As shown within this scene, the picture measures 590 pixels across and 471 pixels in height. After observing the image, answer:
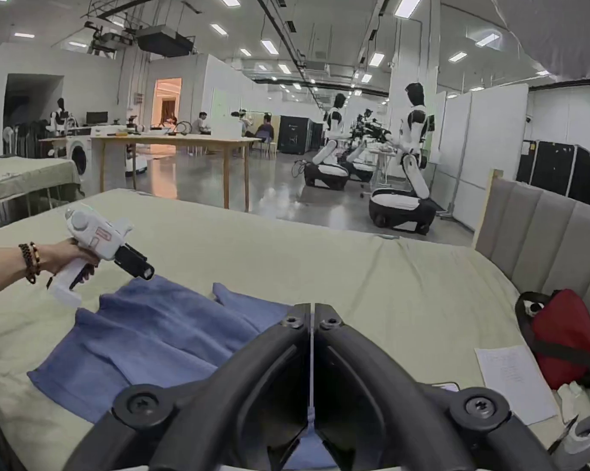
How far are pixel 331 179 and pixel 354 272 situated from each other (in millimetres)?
3132

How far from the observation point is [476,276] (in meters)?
0.672

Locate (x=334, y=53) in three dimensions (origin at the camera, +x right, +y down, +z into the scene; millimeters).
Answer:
(1327, -6496, 6976)

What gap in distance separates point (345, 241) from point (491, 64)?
9079mm

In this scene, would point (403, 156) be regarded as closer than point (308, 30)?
Yes

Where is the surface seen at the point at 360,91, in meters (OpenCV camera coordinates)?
(2.097, -4.676, 6.790)

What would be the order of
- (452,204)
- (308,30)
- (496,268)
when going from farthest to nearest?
1. (308,30)
2. (452,204)
3. (496,268)

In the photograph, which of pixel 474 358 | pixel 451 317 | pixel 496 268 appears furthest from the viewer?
pixel 496 268

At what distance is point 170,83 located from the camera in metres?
5.930

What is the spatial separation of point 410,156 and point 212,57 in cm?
661.9

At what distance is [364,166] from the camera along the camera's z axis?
461.1cm

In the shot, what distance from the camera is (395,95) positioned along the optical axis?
15.490 ft

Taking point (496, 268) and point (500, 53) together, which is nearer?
point (496, 268)

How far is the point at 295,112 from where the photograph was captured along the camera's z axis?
7.449 metres

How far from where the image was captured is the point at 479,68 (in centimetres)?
504.3

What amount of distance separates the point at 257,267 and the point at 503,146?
271.4 centimetres

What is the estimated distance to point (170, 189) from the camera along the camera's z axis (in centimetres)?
316.1

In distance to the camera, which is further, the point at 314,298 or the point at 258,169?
the point at 258,169

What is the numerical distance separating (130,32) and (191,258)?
7.771 metres

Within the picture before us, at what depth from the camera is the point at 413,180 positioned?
2252 mm

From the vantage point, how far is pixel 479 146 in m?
2.196

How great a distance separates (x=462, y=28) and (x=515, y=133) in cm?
588.6

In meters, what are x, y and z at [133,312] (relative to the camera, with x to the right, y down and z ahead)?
(-0.337, 0.171, 0.428)
